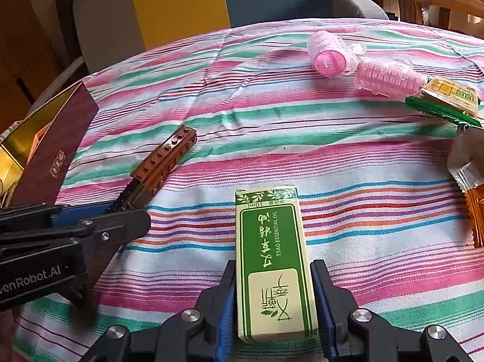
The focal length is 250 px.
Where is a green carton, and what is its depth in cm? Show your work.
Pixel: (273, 262)
Edge pixels: (236, 265), (307, 260)
Size in the image = sqrt((307 - 236)^2 + (265 - 260)^2) = 71 px
True size: about 2.9 cm
Distance = focal length * true size / size in the image = 250 * 2.9 / 71 = 10.2 cm
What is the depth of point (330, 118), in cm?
19.1
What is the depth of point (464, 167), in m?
0.13
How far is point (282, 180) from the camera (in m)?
0.16
